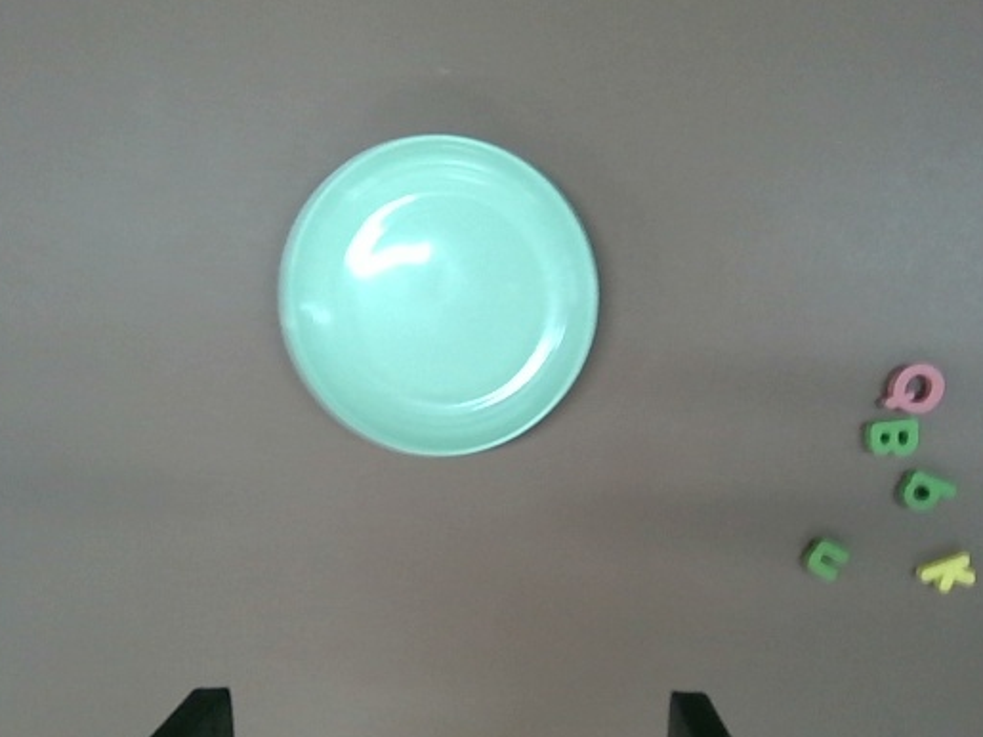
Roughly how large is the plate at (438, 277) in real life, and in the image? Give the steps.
Real size ≈ 20.0 cm
Edge pixels: (438, 136), (438, 455)
Size in the image = 455 - 136 = 319 px
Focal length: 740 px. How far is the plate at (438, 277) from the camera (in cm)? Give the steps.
Distance from the camera = focal length * real size / size in the image = 740 * 20.0 / 319 = 46.4 cm
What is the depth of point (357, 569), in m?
0.538
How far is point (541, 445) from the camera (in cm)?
51.2
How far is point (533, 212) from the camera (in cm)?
47.0
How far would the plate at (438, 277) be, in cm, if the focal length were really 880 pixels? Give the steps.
Distance from the camera = focal length * real size / size in the image = 880 * 20.0 / 319 = 55.2 cm
